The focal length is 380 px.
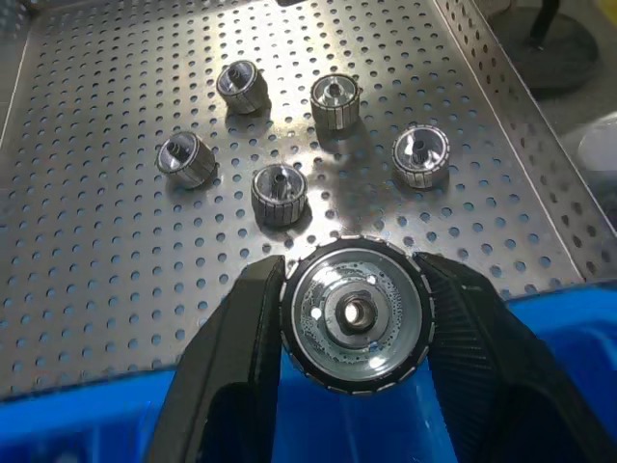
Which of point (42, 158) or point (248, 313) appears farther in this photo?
point (42, 158)

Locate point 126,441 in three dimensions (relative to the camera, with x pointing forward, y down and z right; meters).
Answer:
(0.174, 0.097, -0.086)

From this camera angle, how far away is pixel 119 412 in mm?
149

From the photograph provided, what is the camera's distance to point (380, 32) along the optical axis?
32.8 cm

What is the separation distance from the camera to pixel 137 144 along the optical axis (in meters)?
0.310

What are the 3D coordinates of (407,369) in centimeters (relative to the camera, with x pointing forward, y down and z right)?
(8.6, 3.1, 2.2)

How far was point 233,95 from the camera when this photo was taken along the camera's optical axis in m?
0.287

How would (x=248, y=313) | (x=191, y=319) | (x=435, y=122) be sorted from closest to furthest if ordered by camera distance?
(x=248, y=313), (x=191, y=319), (x=435, y=122)

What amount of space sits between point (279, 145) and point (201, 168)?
0.061 m

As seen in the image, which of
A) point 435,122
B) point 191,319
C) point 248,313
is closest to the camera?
point 248,313

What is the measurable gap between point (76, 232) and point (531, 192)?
32.4 centimetres

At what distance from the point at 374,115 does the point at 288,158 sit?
75 millimetres

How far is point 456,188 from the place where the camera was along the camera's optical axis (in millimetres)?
254

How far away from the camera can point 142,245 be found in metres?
0.270

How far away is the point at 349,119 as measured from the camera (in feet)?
0.904

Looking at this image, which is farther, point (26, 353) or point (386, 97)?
point (386, 97)

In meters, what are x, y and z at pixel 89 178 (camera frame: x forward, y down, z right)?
(0.304, -0.044, -0.179)

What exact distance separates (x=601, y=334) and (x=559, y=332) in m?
0.020

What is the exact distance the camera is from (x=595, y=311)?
0.145 meters

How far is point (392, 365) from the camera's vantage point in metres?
0.086

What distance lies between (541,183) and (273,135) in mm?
190

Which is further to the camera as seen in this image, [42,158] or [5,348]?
[42,158]

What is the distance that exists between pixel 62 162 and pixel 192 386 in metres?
0.328
